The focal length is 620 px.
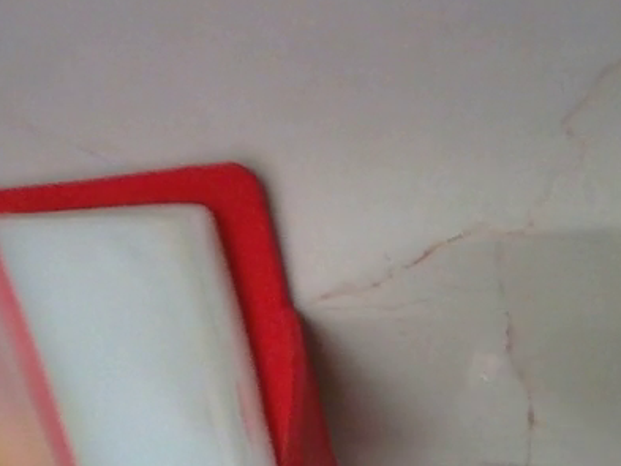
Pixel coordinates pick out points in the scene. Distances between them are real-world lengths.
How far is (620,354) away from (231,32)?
85 mm

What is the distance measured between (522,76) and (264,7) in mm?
45

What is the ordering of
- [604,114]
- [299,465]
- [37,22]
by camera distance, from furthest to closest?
[37,22], [299,465], [604,114]

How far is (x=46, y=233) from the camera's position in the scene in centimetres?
15.5

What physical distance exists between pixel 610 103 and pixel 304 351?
70 millimetres

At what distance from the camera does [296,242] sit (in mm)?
120

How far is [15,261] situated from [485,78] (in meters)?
0.131

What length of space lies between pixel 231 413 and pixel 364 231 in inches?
2.28

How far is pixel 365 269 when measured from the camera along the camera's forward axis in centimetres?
11.3

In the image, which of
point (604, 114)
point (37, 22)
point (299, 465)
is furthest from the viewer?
point (37, 22)

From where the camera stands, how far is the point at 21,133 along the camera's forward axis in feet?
0.495

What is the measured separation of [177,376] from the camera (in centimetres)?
14.6

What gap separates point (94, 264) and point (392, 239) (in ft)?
0.254

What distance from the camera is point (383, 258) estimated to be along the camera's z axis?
0.364 ft

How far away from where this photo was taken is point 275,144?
0.115 m

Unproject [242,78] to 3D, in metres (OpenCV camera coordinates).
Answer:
(-0.012, -0.028, 0.115)

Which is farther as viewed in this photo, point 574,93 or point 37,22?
point 37,22

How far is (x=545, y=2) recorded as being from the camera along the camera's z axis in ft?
0.283

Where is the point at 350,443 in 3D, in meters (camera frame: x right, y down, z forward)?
(0.008, 0.045, 0.128)

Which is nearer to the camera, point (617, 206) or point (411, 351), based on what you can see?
point (617, 206)

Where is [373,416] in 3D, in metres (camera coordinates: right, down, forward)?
(0.013, 0.037, 0.123)

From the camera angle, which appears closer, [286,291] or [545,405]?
[545,405]

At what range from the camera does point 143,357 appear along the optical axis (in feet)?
0.494
